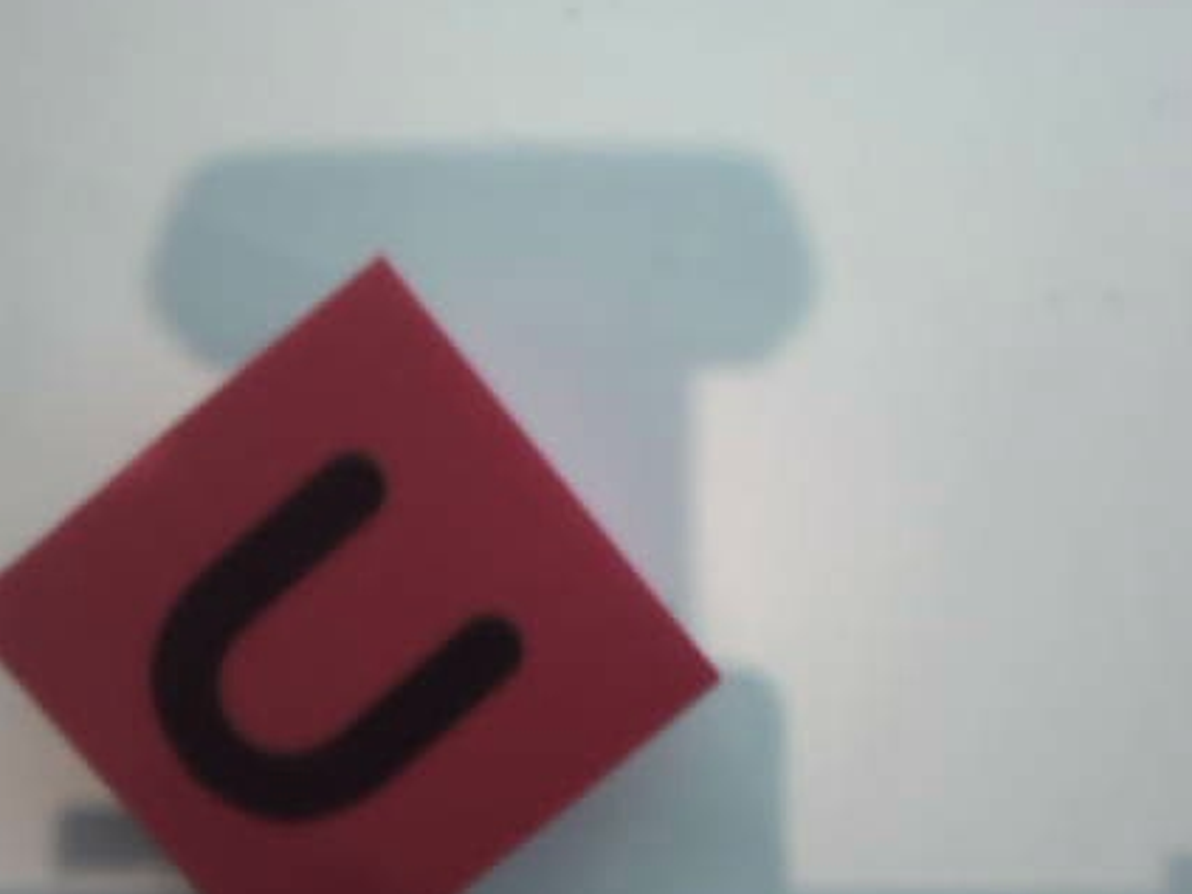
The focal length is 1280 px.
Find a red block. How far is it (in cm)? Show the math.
Position in the image: (342, 638)
Edges: (131, 811), (550, 468)
Span in pixels = √((550 − 131)² + (811 − 468)²) = 541 px
True span ≈ 5.0 cm
Depth = focal length × true span ÷ span in pixels = 1280 × 5.0 ÷ 541 = 11.8 cm
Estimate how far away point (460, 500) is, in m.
0.119
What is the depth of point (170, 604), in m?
0.119
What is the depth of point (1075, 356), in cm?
17.2
